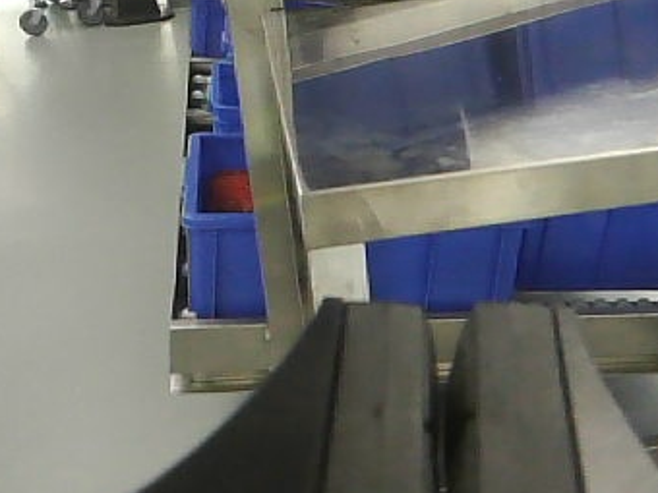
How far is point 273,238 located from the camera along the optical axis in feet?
3.16

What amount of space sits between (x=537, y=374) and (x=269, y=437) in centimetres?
2.8

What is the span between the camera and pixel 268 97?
1.01 m

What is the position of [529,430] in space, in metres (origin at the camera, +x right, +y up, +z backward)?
(0.018, -0.017, -0.088)

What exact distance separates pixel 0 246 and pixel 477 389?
7.541 feet

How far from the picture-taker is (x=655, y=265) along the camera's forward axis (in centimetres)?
138.6

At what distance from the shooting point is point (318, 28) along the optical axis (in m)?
0.92

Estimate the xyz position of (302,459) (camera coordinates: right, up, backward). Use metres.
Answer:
(-0.002, -0.018, -0.084)

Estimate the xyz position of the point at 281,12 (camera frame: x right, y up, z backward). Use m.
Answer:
(-0.050, 0.245, -0.987)

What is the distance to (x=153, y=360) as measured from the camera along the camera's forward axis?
1.77 metres

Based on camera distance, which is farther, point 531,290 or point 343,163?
point 531,290

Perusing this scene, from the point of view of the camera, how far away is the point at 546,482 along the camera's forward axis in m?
0.08

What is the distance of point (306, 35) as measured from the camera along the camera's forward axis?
0.89 m

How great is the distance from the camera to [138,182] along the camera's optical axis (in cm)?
256.1

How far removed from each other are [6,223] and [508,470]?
242.8 centimetres

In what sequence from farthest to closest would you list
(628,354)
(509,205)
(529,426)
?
(628,354), (509,205), (529,426)

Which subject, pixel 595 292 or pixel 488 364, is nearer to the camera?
pixel 488 364

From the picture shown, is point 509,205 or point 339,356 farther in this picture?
point 509,205

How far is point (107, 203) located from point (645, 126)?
2.00m

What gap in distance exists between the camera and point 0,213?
95.84 inches

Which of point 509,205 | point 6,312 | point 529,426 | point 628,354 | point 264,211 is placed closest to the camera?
point 529,426

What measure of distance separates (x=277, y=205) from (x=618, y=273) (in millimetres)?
642

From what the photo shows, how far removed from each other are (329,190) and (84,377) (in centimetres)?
129.0
